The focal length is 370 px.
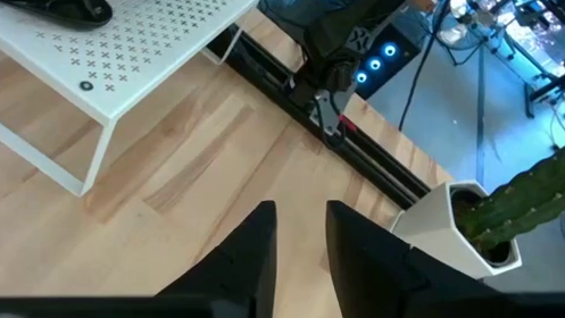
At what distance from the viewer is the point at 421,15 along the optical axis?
226.9 centimetres

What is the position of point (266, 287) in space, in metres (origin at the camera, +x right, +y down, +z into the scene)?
(-0.003, 0.026, 0.075)

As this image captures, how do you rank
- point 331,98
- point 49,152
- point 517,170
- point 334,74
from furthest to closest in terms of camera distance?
point 517,170
point 331,98
point 334,74
point 49,152

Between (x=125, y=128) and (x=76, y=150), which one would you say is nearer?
(x=76, y=150)

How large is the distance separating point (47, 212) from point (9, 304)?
0.38 m

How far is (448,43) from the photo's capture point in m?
3.54

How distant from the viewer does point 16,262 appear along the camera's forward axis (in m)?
0.32

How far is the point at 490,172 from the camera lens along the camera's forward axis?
9.137ft

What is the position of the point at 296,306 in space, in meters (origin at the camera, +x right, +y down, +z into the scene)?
(0.016, 0.178, 0.447)

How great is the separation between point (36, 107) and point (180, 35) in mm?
190

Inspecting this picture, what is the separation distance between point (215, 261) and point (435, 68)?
11.567 ft

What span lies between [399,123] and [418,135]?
170mm

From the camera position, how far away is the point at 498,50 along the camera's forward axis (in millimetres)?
4336

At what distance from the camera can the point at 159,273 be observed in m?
0.38

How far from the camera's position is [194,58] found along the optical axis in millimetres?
568

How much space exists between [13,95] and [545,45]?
499.3cm

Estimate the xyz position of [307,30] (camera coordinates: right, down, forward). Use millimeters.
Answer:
(37, -190, 544)

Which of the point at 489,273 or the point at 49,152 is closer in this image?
the point at 49,152

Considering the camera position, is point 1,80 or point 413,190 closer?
point 1,80

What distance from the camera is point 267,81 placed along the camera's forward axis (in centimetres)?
60.1

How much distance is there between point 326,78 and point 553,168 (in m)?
0.30

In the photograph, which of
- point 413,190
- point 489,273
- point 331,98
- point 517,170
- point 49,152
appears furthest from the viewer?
point 517,170

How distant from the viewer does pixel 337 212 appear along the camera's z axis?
0.10m
